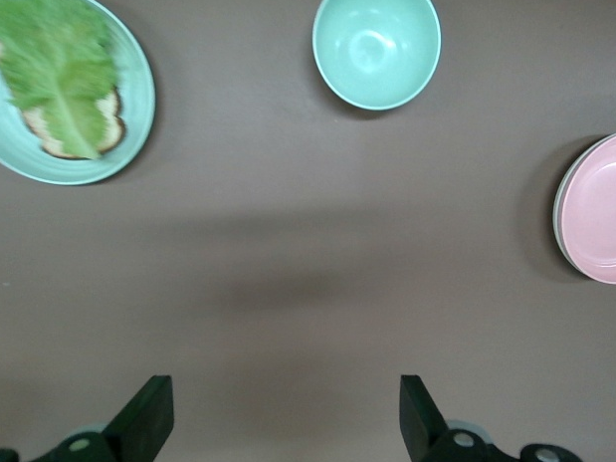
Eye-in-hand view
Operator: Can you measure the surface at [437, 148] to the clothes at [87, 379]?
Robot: No clothes visible
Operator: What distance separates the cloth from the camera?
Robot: Cloth not visible
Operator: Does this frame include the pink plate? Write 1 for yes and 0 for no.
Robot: 1
